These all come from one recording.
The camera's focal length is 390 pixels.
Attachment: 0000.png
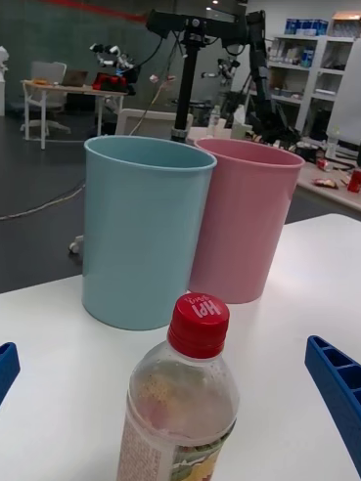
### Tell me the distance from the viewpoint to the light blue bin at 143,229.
About 0.44 meters.

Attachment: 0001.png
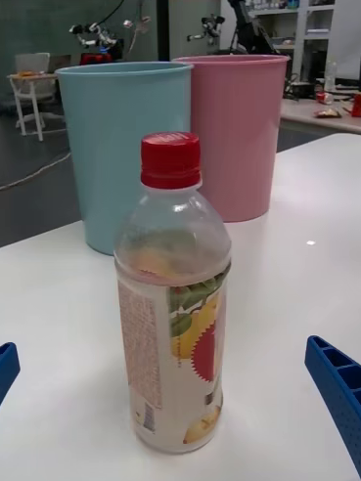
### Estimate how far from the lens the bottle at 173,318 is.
About 0.21 meters.

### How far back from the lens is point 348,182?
About 0.73 meters.

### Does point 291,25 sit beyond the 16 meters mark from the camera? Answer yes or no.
No.

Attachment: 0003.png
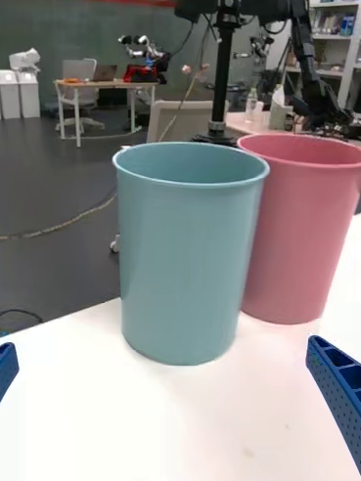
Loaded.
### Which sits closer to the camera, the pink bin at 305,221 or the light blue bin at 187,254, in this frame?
The light blue bin.

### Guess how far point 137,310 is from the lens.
About 0.43 meters.

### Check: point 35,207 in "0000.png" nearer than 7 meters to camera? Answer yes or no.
Yes.

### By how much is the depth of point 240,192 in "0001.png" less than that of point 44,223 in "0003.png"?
2.19 meters.

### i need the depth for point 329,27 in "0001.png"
About 6.57 meters.

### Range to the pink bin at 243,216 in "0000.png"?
About 0.53 meters.

